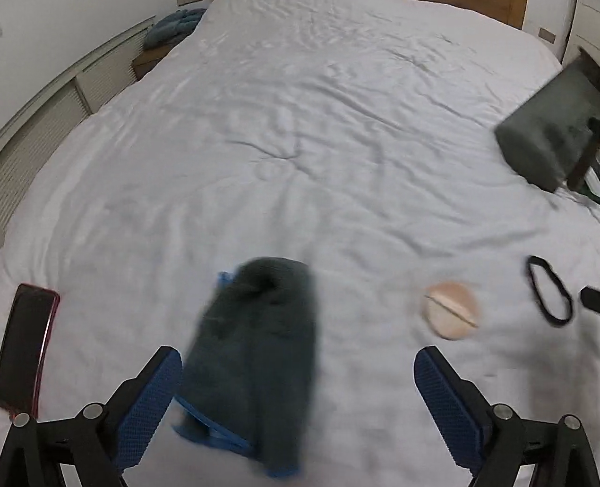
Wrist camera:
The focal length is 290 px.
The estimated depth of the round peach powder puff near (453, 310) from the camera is 0.219 m.
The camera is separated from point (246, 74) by 0.495 m.
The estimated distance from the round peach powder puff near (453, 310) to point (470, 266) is 0.052 m.
